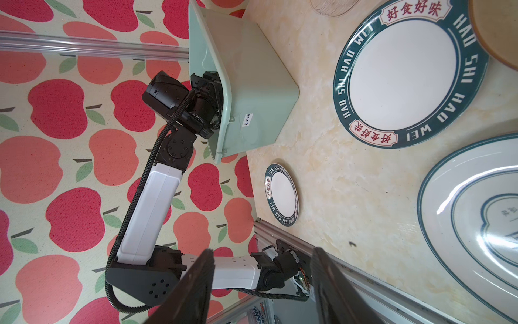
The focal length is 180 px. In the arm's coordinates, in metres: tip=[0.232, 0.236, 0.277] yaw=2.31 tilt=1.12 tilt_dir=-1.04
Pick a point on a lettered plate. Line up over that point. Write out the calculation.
Lettered plate: at (412, 64)
Going straight down, the gripper lands at: (459, 171)
Gap right in the image: about -0.068 m
Gap up in the image: about 0.114 m
Image right, in the arm's axes = (cos(yaw), sin(yaw)) = (cos(2.31), sin(2.31)) = (-0.674, 0.739)
Image up, in the arm's axes = (-sin(yaw), cos(yaw)) = (-0.739, -0.674)
Move = gap right * image right + gap up * image up = -0.068 * (-0.674, 0.739) + 0.114 * (-0.739, -0.674) = (-0.038, -0.127) m
New position = tip + move = (0.232, 0.236) + (-0.038, -0.127) = (0.194, 0.109) m
Length of the move = sqrt((-0.038)^2 + (-0.127)^2) = 0.133 m
Lined up before the move (within 0.02 m)? 0.133 >= 0.02, so no
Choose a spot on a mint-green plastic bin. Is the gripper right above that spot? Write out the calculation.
Mint-green plastic bin: at (231, 49)
Going straight down, the gripper lands at: (459, 171)
Gap right in the image: about -0.363 m
Gap up in the image: about 0.174 m
Image right, in the arm's axes = (cos(yaw), sin(yaw)) = (cos(2.31), sin(2.31)) = (-0.674, 0.739)
Image up, in the arm's axes = (-sin(yaw), cos(yaw)) = (-0.739, -0.674)
Move = gap right * image right + gap up * image up = -0.363 * (-0.674, 0.739) + 0.174 * (-0.739, -0.674) = (0.116, -0.386) m
New position = tip + move = (0.232, 0.236) + (0.116, -0.386) = (0.348, -0.150) m
Length of the move = sqrt(0.116^2 + (-0.386)^2) = 0.403 m
Lined up (within 0.02 m)? 0.403 >= 0.02, so no
